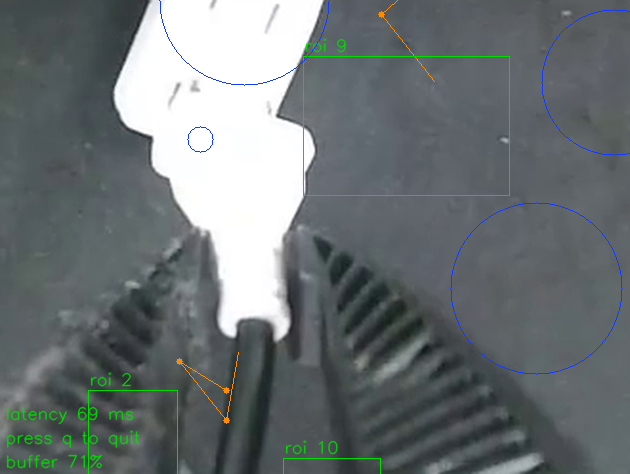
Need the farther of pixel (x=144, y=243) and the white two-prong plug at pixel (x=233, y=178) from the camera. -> pixel (x=144, y=243)
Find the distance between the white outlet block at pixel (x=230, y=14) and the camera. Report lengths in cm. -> 16.7
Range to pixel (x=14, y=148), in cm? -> 18.5
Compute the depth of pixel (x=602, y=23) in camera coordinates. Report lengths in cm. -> 20.8
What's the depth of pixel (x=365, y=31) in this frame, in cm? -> 19.4
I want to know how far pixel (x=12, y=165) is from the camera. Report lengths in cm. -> 18.6
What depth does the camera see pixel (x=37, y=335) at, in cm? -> 20.6
